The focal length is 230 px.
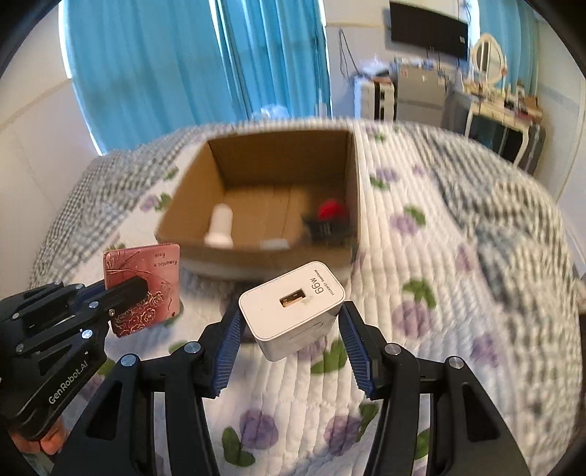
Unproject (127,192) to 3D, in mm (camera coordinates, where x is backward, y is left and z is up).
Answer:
(-376, 349, 114)

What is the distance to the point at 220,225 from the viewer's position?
31.2 centimetres

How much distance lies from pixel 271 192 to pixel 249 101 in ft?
6.889

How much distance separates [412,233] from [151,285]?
30.7 cm

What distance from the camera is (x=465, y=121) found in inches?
48.43

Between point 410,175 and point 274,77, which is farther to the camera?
point 274,77

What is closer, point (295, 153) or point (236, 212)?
point (295, 153)

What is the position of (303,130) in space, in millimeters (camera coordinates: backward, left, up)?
(-284, -15, 161)

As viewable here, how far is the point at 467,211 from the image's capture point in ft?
0.920

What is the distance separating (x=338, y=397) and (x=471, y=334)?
14.6cm

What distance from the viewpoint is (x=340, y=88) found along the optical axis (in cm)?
165.1

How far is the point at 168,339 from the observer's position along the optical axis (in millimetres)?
237

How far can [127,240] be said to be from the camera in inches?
11.57

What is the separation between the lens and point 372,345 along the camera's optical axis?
0.249ft

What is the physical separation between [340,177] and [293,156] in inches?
3.30

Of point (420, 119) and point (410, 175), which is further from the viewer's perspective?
point (420, 119)

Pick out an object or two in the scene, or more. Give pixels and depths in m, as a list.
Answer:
- box (194, 194): 0.295 m

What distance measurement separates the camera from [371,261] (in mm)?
273
